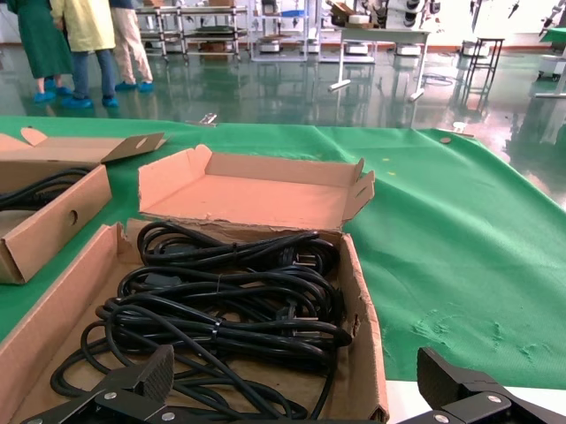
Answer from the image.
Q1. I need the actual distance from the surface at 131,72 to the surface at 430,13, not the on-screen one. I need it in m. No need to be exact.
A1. approx 2.79 metres

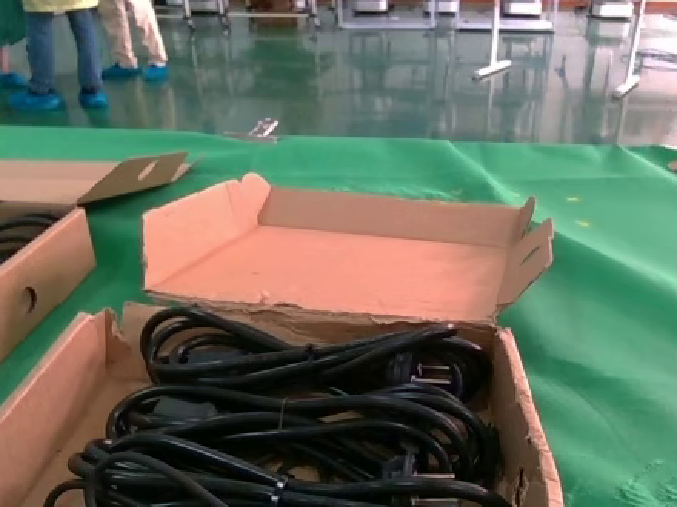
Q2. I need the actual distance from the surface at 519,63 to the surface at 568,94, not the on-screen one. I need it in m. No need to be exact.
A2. approx 0.64 metres

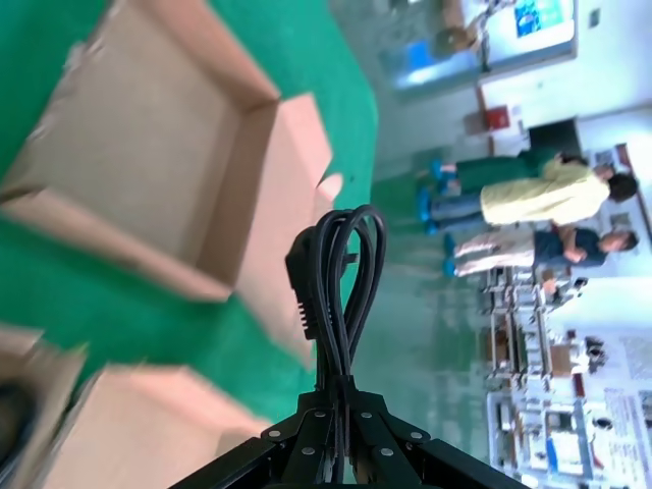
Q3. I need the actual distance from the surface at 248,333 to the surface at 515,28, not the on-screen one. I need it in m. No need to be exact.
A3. approx 5.71 metres

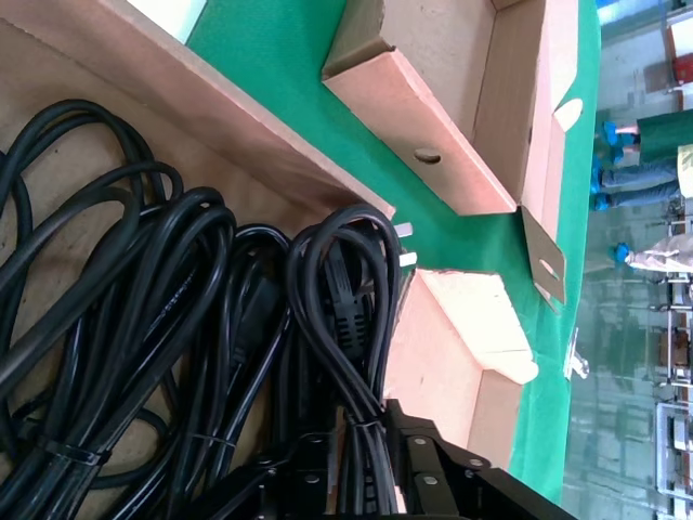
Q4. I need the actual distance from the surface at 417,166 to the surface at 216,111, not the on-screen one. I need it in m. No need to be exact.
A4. approx 0.18 metres

